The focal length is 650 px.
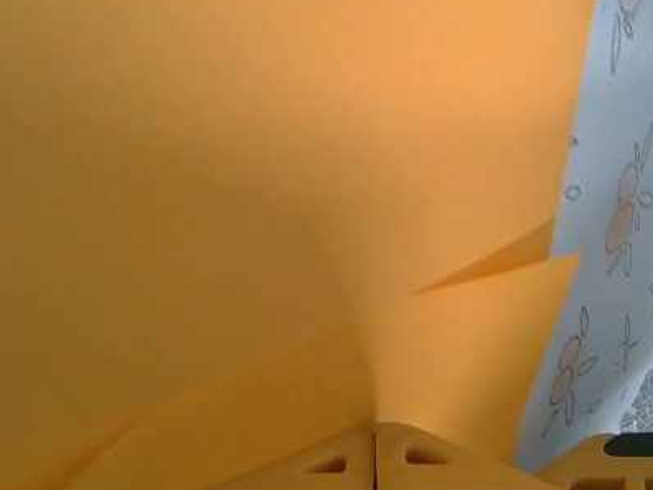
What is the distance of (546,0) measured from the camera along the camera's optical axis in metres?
0.09

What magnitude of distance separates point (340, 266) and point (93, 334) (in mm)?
29

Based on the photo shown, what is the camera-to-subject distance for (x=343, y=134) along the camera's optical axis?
2.78 inches

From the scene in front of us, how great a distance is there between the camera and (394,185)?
79 millimetres

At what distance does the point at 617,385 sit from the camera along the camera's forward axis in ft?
0.56

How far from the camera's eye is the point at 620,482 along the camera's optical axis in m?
0.12

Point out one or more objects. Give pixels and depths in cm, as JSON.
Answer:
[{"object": "paper", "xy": [203, 119], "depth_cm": 5.8}]

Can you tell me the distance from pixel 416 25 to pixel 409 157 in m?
0.02

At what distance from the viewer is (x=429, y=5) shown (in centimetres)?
7.4

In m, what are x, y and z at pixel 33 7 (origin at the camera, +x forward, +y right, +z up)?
(0.046, -0.021, 0.017)

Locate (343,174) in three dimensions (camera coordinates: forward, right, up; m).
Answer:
(0.073, 0.002, 0.008)

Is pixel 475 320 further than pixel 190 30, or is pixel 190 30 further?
pixel 475 320

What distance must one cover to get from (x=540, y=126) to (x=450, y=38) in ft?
0.09

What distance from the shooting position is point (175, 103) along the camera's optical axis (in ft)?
0.18

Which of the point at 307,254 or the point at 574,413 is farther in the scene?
the point at 574,413

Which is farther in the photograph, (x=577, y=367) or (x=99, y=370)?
(x=577, y=367)

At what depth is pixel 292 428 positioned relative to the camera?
0.263 ft
